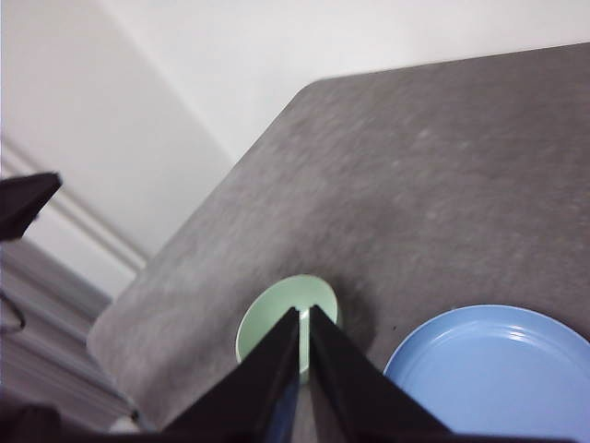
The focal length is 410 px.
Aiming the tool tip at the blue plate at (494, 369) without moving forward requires 17.8 centimeters right and 19.8 centimeters down.
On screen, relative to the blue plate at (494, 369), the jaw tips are higher.
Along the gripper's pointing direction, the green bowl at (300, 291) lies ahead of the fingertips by 35.8 centimeters.
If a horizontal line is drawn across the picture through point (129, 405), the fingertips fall above it.
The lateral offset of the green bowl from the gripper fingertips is 0.3 centimeters left.
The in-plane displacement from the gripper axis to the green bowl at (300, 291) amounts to 0.3 centimeters left and 20.5 centimeters down.
